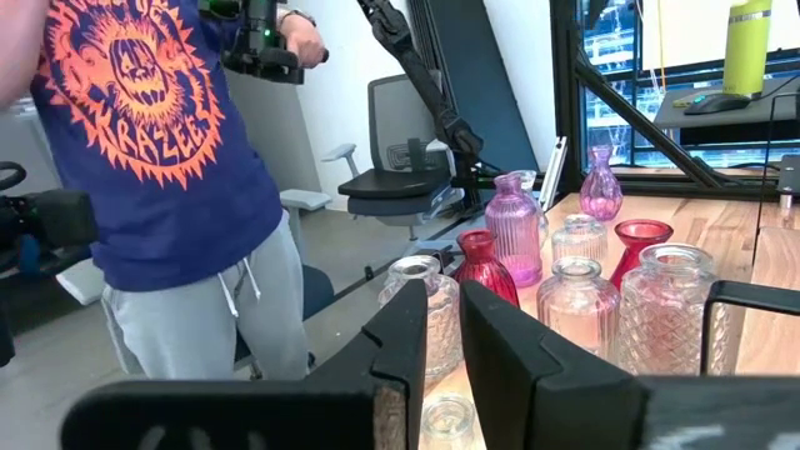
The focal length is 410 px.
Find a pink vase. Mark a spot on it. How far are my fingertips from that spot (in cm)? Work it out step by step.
Where the fingertips would meet: at (447, 295), depth ≈ 10.9 cm
Pink vase: at (513, 218), depth ≈ 46.0 cm
Ahead = object depth - fingertip depth = 46.0 - 10.9 = 35.1 cm
Right of the fingertips ≈ 10.9 cm
Down from the fingertips ≈ -2.8 cm
Straight-line distance = sqrt(ahead^2 + right^2 + down^2) = sqrt(35.1^2 + 10.9^2 + (-2.8)^2) = 36.9 cm
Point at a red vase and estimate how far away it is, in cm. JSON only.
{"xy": [481, 269], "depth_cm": 36.5}
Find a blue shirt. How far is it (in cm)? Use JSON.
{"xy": [188, 239], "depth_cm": 59.5}
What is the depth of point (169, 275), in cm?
59.2
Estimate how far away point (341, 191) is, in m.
2.235
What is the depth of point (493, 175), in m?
0.929
